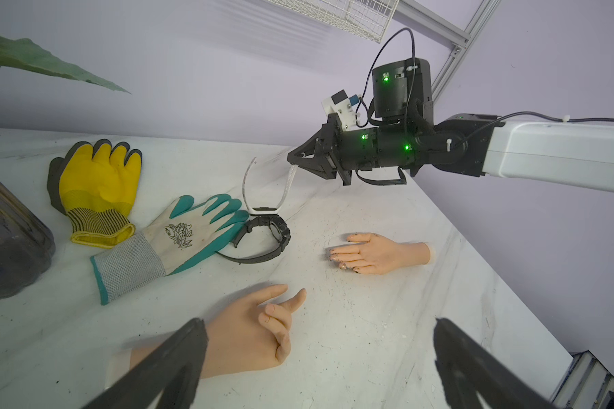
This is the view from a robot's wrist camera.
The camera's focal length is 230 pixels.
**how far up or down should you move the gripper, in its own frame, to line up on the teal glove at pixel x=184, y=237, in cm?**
down: 12.3

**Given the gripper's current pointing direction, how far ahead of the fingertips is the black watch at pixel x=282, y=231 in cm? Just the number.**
27.4

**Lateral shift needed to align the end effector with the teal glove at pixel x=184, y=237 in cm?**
left: 21.7

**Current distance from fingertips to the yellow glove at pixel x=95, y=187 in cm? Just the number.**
44.8

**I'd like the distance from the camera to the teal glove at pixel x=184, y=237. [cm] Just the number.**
36.3

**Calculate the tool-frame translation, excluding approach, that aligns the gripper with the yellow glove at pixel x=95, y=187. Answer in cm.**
left: 35.5, down: 5.6

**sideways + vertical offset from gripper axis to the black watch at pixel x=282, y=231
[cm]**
left: 6.9, down: 13.7

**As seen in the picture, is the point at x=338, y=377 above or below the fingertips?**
below

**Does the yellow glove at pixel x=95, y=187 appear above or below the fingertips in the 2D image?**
above

